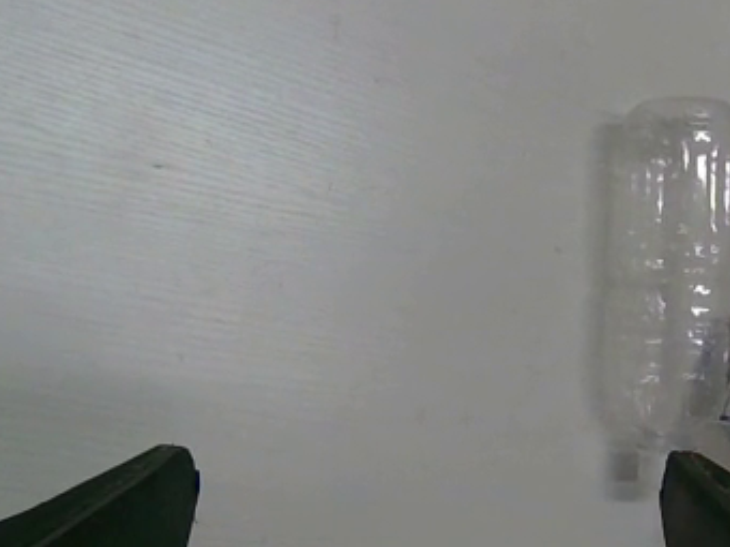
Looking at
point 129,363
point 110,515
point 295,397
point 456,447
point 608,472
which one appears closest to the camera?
point 110,515

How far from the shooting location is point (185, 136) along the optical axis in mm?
397

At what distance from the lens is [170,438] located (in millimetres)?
384

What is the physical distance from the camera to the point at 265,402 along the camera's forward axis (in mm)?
400

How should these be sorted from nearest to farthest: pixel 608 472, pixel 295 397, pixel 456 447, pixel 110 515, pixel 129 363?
pixel 110 515 < pixel 129 363 < pixel 295 397 < pixel 456 447 < pixel 608 472

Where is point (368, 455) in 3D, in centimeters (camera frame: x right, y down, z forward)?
(0.2, 9.1, 41.7)

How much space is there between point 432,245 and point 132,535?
1.062 ft

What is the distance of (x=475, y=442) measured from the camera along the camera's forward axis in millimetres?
438

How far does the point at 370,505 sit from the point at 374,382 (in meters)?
0.062

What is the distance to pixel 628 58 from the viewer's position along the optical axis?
1.607ft

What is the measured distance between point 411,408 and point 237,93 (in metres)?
0.172

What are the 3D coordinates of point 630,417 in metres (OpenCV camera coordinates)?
(0.151, 0.081, 0.463)

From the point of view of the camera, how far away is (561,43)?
1.555 feet

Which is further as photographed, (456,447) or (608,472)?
(608,472)

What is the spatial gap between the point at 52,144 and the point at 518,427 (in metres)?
0.264

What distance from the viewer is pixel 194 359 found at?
0.391 m

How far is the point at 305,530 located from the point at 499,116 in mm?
237

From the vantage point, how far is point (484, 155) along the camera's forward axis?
1.481 ft

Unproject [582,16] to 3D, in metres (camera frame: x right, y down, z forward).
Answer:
(0.123, -0.144, 0.481)

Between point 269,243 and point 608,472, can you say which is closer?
point 269,243

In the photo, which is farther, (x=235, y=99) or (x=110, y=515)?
(x=235, y=99)

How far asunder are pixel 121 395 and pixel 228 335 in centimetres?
5.4

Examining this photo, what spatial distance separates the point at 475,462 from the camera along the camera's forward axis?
43.7 centimetres
